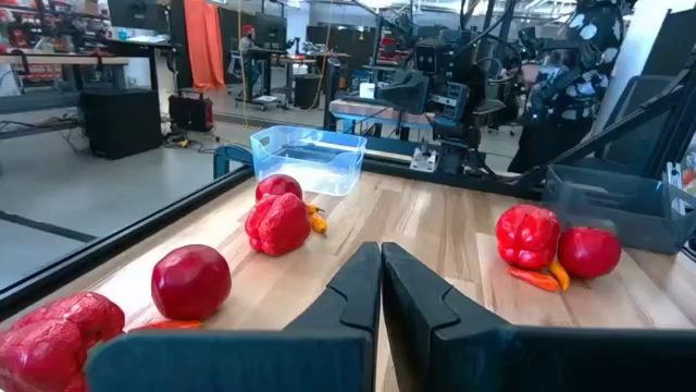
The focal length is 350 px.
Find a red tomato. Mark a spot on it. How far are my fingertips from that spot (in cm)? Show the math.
Where the fingertips would meet: at (382, 260), depth: about 11.0 cm
Red tomato: at (191, 278), depth: about 29.5 cm
Ahead = object depth - fingertip depth = 29.5 - 11.0 = 18.5 cm
Right of the fingertips: about -14.3 cm
Down from the fingertips: about 4.7 cm
Distance = sqrt(ahead^2 + right^2 + down^2) = sqrt(18.5^2 + (-14.3)^2 + 4.7^2) = 23.9 cm
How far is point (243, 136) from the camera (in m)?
4.066
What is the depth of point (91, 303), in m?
0.243
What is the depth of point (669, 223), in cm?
51.0
